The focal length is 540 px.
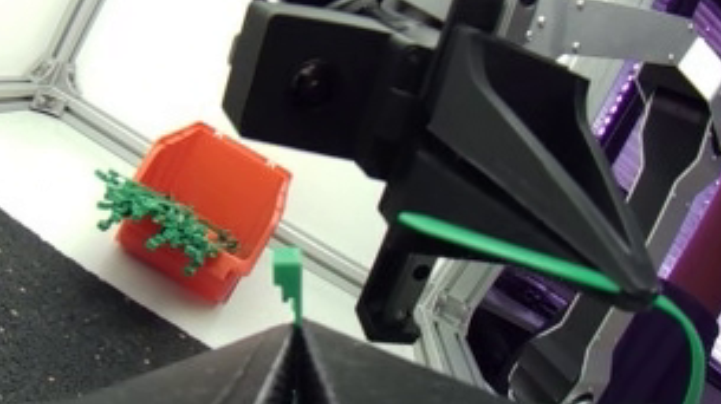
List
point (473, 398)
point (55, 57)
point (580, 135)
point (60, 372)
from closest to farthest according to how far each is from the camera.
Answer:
point (473, 398)
point (580, 135)
point (60, 372)
point (55, 57)

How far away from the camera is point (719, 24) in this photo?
243.7 cm

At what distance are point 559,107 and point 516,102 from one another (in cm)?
1.6

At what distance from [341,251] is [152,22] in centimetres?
46.8

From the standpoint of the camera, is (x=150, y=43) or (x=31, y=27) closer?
(x=31, y=27)

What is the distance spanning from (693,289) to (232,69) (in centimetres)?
249.2

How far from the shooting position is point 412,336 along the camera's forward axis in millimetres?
202

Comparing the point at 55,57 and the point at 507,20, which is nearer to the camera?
the point at 507,20

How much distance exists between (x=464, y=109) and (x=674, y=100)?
13.31 inches

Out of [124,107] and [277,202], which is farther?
[124,107]

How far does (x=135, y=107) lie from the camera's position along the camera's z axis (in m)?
0.78

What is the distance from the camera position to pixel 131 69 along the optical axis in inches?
30.24

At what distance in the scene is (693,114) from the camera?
0.36 metres

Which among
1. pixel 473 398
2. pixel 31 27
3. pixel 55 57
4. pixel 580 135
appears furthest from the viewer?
pixel 55 57

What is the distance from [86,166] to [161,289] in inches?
10.30

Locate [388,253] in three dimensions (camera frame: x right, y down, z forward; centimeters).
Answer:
(1.0, 1.9, 19.4)

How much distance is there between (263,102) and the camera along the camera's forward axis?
16.4cm

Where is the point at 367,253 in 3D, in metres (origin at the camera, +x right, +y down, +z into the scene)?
(0.012, 0.082, 0.841)

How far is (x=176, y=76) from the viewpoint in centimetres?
77.4

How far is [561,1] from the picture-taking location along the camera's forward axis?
25.5cm

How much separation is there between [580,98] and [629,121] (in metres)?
2.71

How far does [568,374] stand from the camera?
404 mm

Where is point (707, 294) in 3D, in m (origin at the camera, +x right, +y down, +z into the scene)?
(1.578, 0.415, 2.028)
